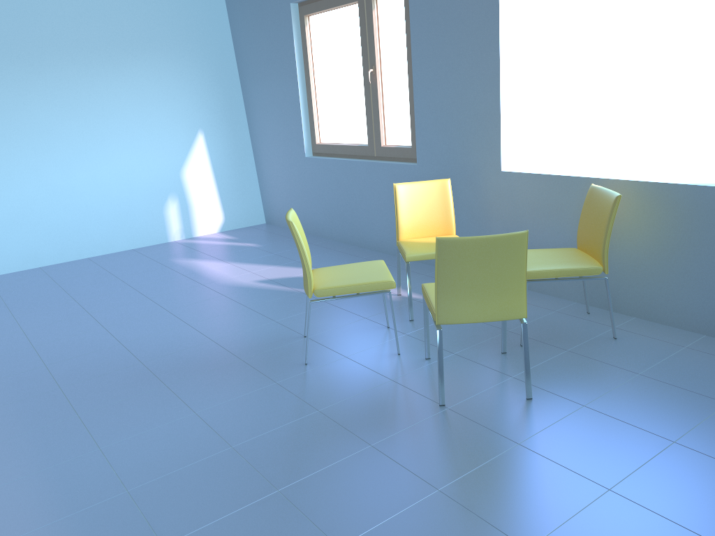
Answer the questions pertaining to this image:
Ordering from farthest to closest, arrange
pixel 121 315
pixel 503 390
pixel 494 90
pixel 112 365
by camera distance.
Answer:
pixel 121 315 → pixel 494 90 → pixel 112 365 → pixel 503 390

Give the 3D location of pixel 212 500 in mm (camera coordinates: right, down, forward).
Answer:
(-473, 758, 2020)

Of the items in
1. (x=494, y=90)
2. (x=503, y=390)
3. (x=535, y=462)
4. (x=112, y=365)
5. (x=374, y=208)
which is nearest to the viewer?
(x=535, y=462)

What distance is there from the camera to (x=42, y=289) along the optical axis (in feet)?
15.2

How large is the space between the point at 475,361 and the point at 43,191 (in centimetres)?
410

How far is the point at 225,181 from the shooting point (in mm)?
6114

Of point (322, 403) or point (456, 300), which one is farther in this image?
point (322, 403)

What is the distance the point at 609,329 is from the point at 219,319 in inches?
85.3

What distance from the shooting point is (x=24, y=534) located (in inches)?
75.9

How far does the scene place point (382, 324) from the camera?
341 centimetres

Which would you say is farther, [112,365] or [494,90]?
[494,90]

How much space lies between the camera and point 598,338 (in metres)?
3.01

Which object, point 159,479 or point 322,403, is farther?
point 322,403

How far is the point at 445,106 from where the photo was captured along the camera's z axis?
3973mm

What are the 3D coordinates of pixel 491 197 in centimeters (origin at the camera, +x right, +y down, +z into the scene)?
(83, -44, 383)

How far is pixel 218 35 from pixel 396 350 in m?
4.25

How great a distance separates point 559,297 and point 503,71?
1349 millimetres

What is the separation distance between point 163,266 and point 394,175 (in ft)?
6.55

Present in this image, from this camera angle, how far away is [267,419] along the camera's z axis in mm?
2501

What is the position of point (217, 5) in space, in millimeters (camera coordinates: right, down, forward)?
(-1351, -2538, 5977)

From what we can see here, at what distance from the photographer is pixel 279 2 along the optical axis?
5253 millimetres

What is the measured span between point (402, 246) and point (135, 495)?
1.95 metres

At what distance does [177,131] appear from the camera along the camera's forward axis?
5814mm
